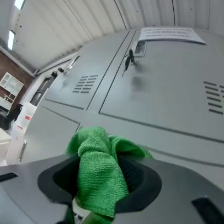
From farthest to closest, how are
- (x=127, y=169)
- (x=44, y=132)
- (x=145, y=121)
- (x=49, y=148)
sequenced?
(x=44, y=132)
(x=49, y=148)
(x=145, y=121)
(x=127, y=169)

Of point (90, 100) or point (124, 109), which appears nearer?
point (124, 109)

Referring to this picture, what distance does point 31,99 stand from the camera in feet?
8.510

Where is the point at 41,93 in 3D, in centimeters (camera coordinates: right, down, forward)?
(-267.0, -71.1, 245.3)

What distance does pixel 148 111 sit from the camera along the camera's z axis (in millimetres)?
124

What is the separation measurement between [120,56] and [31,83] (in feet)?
16.858

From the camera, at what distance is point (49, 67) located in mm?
2319

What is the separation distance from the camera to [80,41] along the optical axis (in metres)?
1.450

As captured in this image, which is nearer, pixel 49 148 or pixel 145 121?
pixel 145 121

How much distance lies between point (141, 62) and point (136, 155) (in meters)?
0.194

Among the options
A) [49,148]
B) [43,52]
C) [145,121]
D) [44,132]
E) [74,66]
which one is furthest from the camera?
[43,52]

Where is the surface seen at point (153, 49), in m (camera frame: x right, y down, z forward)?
(0.117, -0.165, 0.186)

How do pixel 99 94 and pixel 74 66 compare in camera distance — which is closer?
pixel 99 94

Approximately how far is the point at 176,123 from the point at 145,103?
5.5cm

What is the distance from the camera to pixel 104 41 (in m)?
0.328

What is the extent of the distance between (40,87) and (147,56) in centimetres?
427.8

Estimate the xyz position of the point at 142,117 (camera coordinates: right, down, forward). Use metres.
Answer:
(0.046, 0.009, 0.123)

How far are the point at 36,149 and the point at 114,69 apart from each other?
1.023 ft

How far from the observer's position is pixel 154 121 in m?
0.115

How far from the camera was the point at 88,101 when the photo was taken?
176 millimetres

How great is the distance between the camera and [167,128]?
10.4 centimetres

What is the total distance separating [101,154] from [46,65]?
13.011 feet

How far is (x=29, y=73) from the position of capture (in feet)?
9.190
